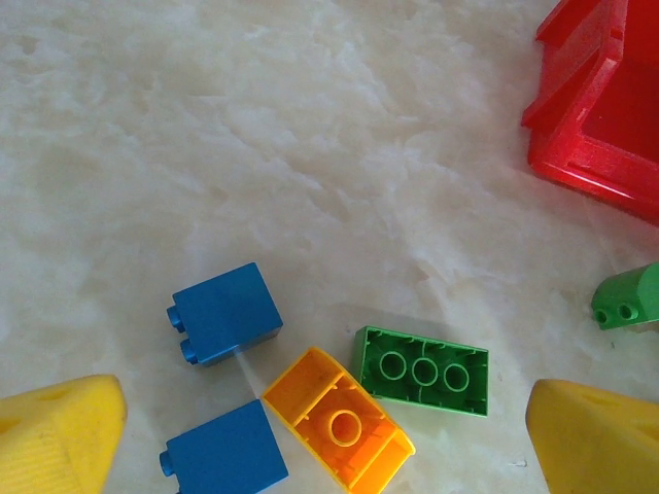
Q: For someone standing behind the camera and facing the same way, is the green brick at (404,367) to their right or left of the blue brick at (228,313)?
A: Right
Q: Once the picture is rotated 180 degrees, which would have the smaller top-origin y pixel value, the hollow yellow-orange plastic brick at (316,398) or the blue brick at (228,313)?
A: The hollow yellow-orange plastic brick
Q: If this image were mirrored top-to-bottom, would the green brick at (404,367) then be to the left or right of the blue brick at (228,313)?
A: Right
